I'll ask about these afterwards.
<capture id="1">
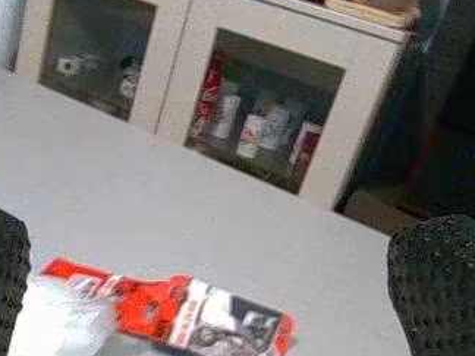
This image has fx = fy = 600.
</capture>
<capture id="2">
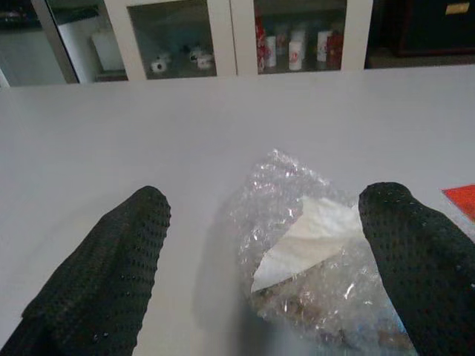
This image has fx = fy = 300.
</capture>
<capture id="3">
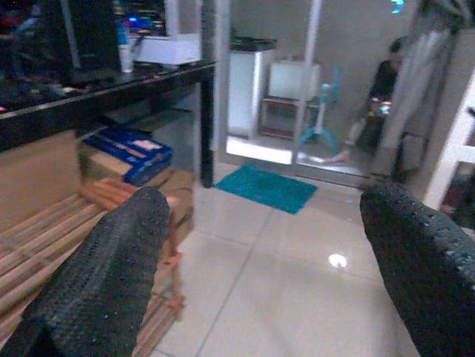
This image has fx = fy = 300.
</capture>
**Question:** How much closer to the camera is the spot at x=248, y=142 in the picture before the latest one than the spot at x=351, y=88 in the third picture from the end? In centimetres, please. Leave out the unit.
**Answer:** 66.0

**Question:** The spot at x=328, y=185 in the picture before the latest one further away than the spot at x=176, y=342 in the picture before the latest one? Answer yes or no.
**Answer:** Yes

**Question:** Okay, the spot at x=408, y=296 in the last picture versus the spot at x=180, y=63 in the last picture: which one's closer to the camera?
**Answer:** spot at x=408, y=296 in the last picture

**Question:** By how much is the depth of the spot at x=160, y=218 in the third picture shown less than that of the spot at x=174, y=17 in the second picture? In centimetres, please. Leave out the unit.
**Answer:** 83.2

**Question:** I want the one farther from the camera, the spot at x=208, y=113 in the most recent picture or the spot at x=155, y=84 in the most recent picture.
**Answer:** spot at x=208, y=113 in the most recent picture

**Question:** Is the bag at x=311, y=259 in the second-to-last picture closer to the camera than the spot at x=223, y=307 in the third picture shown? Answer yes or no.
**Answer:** Yes

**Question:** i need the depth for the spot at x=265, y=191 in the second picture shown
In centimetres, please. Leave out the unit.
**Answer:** 23.2

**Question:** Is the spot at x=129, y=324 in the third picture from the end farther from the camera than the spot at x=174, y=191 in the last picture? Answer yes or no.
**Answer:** No

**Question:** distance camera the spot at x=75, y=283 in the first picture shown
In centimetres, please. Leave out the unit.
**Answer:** 34.7

